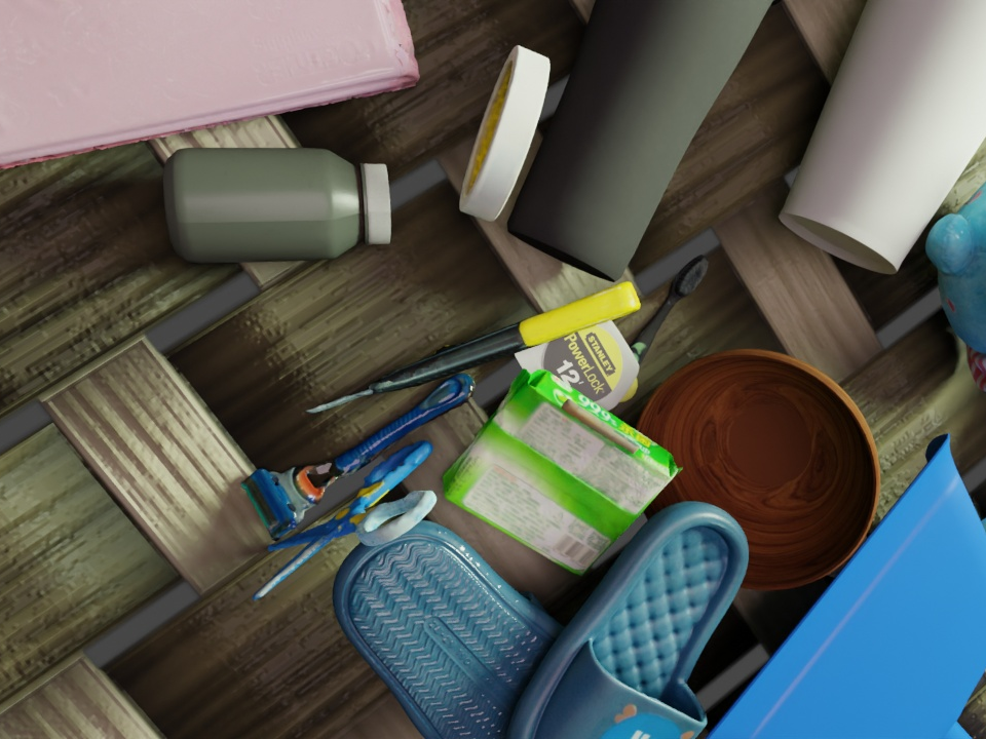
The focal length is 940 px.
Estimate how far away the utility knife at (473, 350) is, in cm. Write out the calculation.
Opposite edges: (313, 413), (637, 291)
Real span across the view: about 19.8 cm
Apparent span = sqrt((637 - 313)^2 + (413 - 291)^2) = 346 px
Distance = focal length * real span / apparent span = 940 * 19.8 / 346 = 53.8 cm
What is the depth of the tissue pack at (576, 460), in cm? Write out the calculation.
Opposite edges: (484, 425), (632, 525)
Real span across the view: about 10.4 cm
Apparent span = sqrt((632 - 484)^2 + (525 - 425)^2) = 179 px
Distance = focal length * real span / apparent span = 940 * 10.4 / 179 = 54.6 cm
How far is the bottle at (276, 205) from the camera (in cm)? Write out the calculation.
Opposite edges: (164, 205), (391, 205)
Real span across the view: about 12.0 cm
Apparent span = 391 - 164 = 227 px
Distance = focal length * real span / apparent span = 940 * 12.0 / 227 = 49.7 cm
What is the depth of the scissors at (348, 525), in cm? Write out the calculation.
Opposite edges: (253, 599), (430, 443)
Real span across the view: about 12.6 cm
Apparent span = sqrt((430 - 253)^2 + (599 - 443)^2) = 236 px
Distance = focal length * real span / apparent span = 940 * 12.6 / 236 = 50.2 cm
